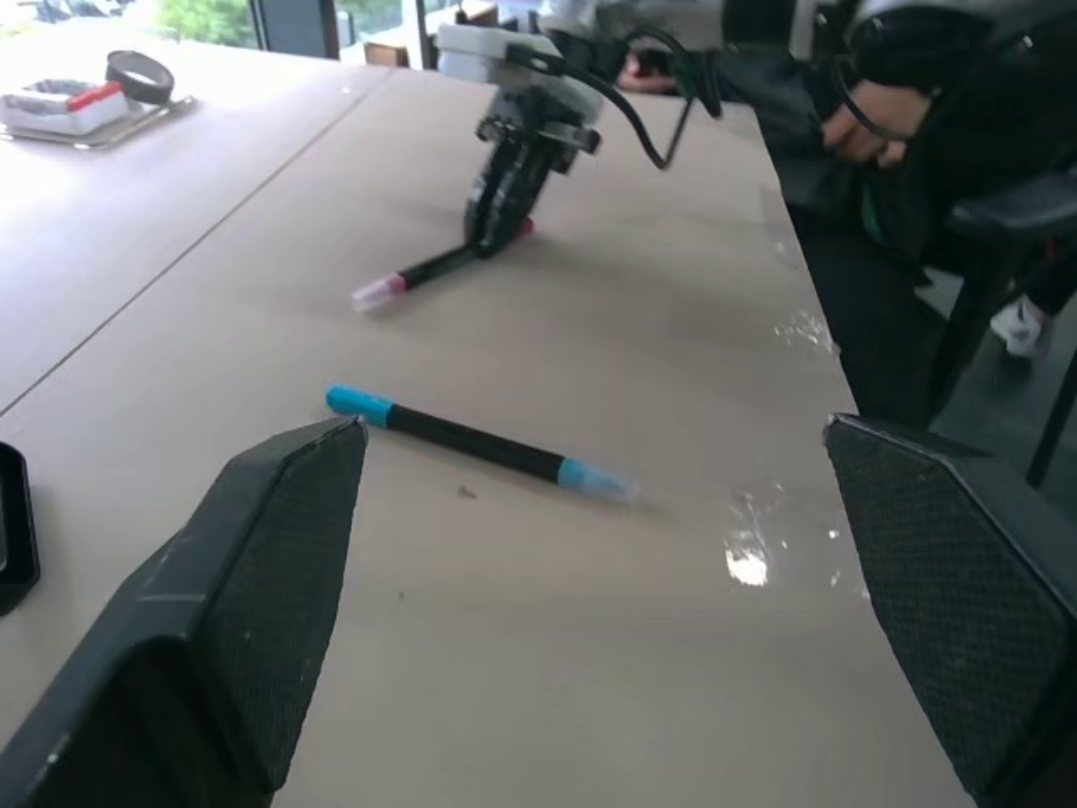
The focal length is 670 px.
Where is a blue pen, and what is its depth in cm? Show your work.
Pixel: (569, 472)
Edges: (328, 396), (635, 494)
Apparent span = √((635 − 328)² + (494 − 396)²) = 322 px
Actual span ≈ 13.8 cm
Depth = focal length × actual span / apparent span = 670 × 13.8 / 322 = 28.7 cm
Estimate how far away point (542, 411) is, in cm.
30.1
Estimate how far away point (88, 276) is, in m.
0.362
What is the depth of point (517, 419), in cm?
29.5
